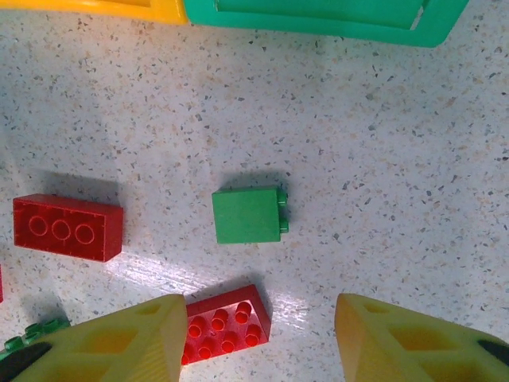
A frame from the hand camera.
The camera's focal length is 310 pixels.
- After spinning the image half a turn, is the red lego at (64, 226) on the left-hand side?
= no
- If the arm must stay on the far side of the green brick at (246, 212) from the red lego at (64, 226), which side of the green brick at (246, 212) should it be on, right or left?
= right
